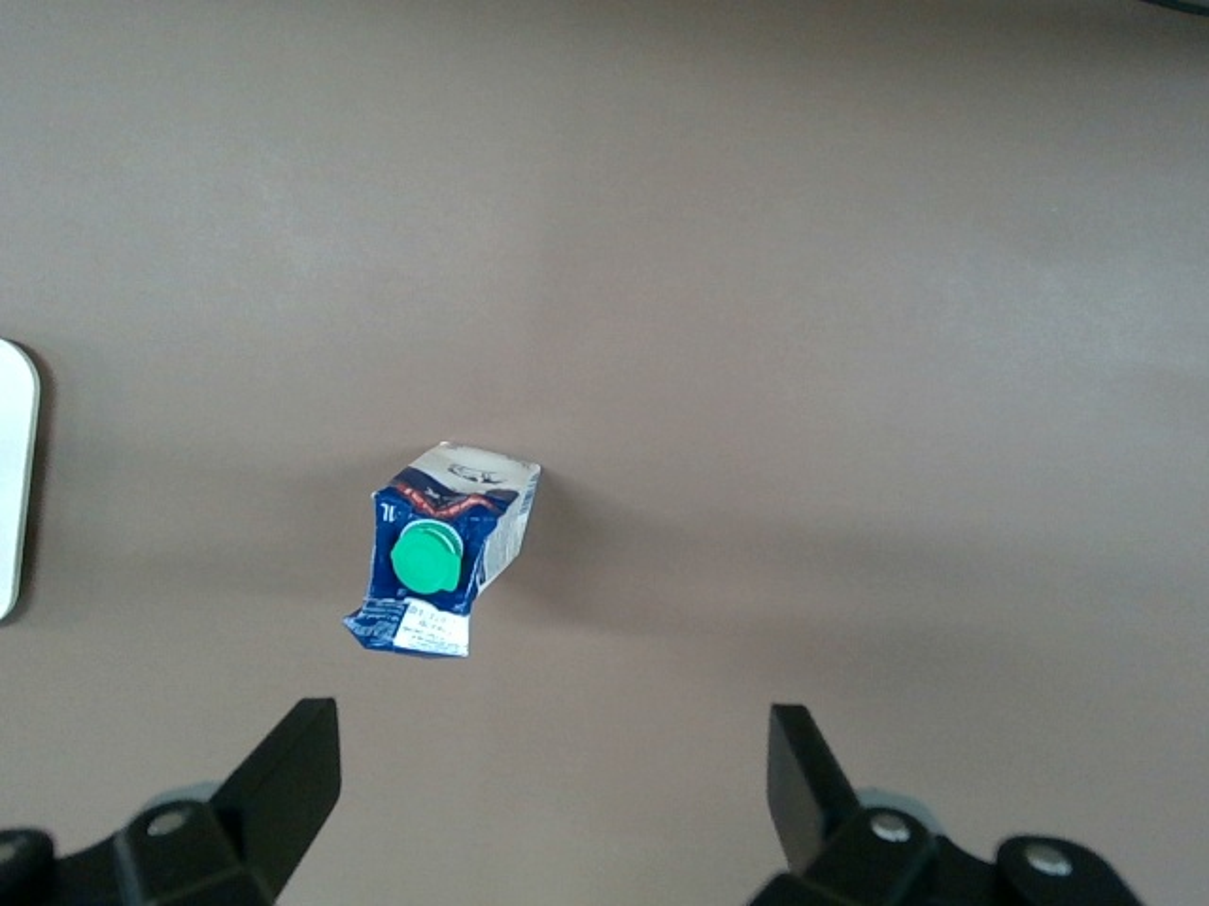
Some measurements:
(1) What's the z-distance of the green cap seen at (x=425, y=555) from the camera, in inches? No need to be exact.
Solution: 14 inches
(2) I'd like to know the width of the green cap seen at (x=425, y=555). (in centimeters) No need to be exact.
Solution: 3 centimeters
